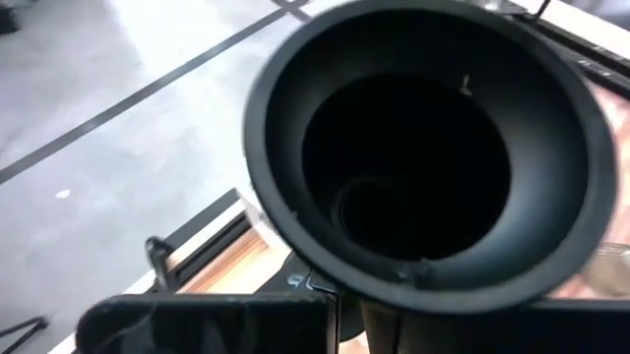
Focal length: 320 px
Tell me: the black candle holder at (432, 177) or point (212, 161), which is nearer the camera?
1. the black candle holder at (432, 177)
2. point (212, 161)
1
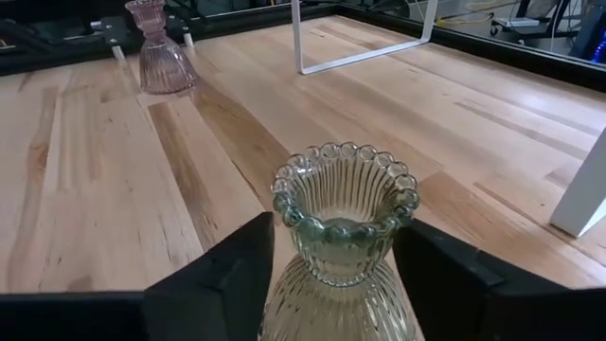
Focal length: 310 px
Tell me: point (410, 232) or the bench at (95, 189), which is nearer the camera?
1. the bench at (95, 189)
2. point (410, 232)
2
